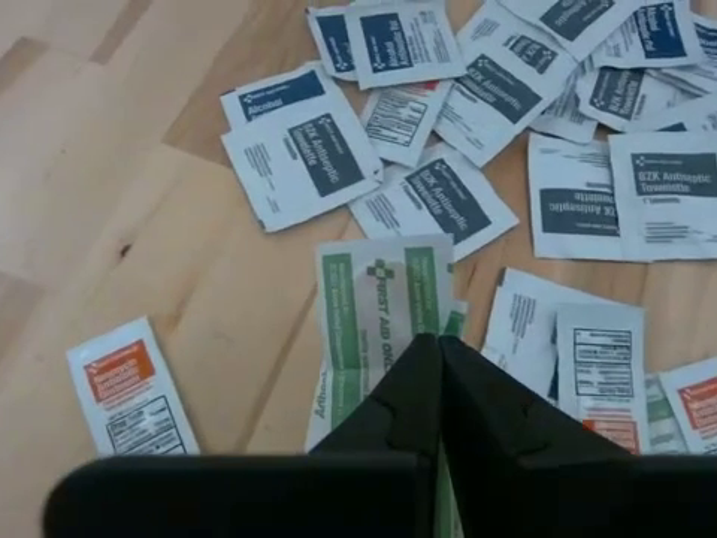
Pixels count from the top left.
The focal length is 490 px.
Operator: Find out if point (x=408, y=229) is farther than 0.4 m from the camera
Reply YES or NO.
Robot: NO
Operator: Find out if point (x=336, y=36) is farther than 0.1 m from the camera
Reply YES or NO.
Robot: YES
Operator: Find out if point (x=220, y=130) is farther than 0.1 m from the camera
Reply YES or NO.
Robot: YES
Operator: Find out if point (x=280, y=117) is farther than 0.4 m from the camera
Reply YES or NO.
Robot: NO
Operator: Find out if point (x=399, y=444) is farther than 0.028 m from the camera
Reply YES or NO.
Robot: YES
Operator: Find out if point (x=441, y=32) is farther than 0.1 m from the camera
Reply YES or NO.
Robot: YES
